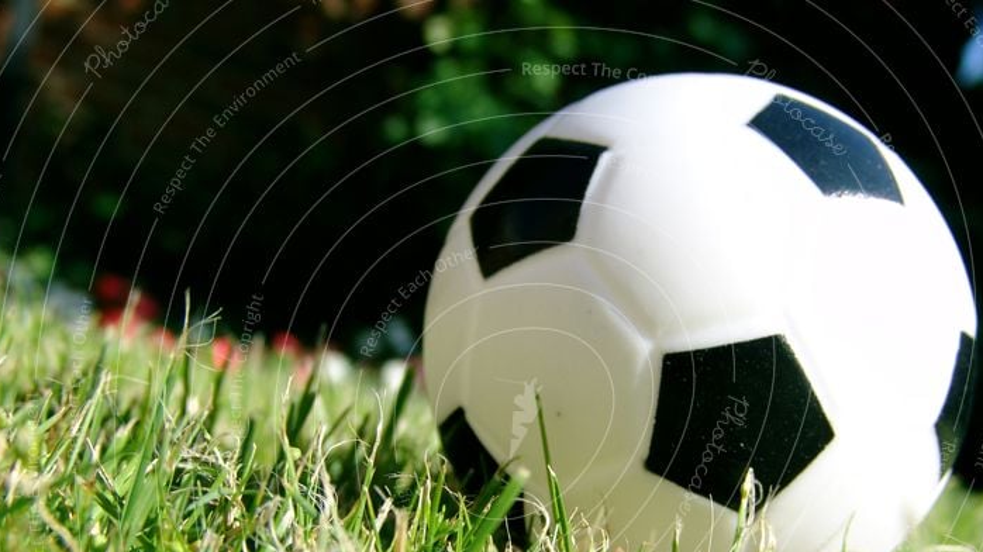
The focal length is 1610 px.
* **the soccer ball seen at column 707, row 328 depth (from camera):** 0.28 meters
* **the soccer ball seen at column 707, row 328 - width:** 0.10 meters
